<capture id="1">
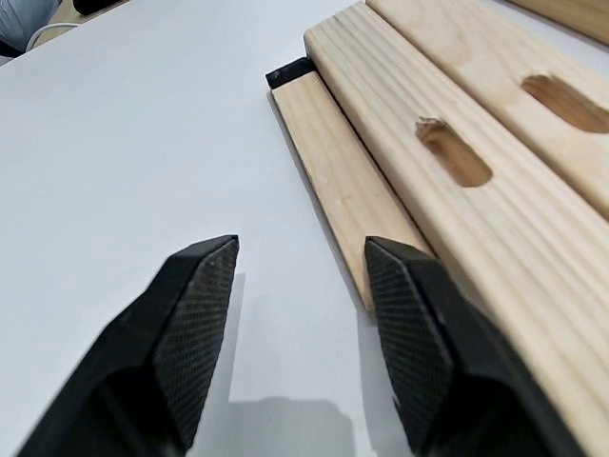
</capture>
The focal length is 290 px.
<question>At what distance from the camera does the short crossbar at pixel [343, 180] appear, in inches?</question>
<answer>5.0</answer>
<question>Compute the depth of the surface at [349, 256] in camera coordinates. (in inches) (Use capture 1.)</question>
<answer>4.2</answer>
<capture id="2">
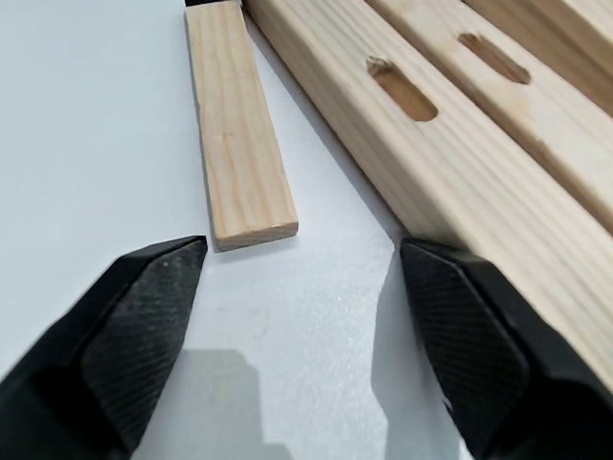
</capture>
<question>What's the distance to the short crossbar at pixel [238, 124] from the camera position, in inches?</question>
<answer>4.4</answer>
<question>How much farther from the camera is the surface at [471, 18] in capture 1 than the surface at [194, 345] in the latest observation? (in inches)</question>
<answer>1.9</answer>
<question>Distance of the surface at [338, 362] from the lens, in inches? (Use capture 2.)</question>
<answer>3.4</answer>
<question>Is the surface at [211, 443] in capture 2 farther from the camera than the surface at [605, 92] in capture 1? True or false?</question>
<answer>False</answer>
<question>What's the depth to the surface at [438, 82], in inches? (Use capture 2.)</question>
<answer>4.3</answer>
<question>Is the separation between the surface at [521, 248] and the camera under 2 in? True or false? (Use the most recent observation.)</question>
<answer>False</answer>
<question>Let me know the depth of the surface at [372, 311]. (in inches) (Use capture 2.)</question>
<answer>3.7</answer>
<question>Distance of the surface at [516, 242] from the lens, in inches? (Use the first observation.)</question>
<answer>3.3</answer>
